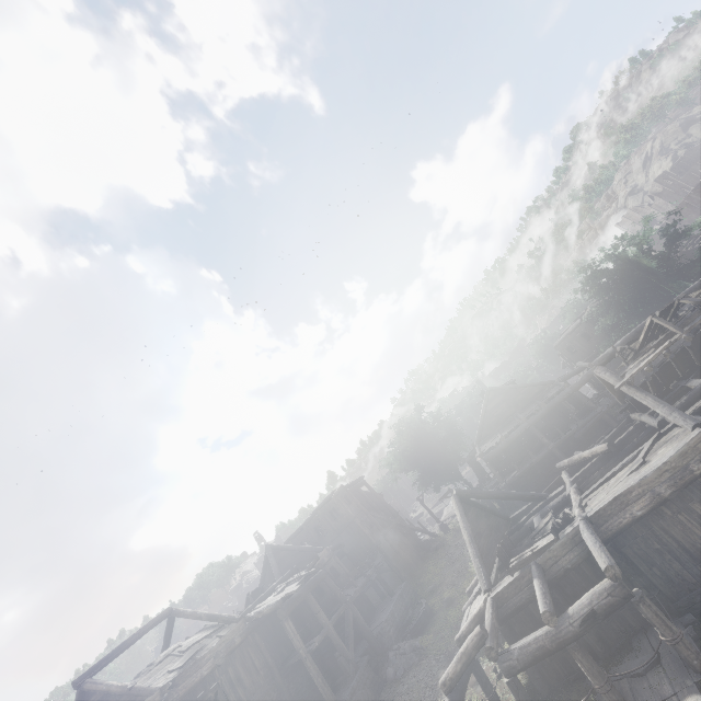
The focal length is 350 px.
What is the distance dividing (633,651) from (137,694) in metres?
19.2

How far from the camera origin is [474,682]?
14695mm

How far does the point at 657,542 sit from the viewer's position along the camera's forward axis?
1073 cm

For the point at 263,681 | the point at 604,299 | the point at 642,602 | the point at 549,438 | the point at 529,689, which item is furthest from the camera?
the point at 604,299

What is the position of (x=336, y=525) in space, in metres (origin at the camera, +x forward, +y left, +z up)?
(32.09, 1.25, -16.00)

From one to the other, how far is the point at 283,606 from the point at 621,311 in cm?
3380

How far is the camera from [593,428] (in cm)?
2762

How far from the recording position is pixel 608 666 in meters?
10.7

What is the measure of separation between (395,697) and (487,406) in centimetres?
2113

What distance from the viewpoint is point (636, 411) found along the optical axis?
18203 millimetres

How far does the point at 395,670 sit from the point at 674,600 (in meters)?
14.5

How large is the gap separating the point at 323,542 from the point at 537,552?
24436 mm

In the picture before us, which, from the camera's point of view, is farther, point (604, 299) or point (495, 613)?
point (604, 299)

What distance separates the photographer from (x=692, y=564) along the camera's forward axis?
10312 millimetres

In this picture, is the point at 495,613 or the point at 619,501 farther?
the point at 495,613

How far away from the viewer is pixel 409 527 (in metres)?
36.7

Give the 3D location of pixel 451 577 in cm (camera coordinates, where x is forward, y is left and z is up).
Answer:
(2564, -741, -1663)

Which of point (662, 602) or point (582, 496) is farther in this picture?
point (582, 496)

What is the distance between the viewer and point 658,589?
416 inches

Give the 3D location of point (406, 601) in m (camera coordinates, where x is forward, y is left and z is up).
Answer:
(23.95, -3.85, -17.18)

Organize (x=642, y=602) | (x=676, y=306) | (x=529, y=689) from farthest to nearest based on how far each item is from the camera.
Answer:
(x=676, y=306) → (x=529, y=689) → (x=642, y=602)

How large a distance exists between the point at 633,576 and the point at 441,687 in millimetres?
7066

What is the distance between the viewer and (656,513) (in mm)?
10891
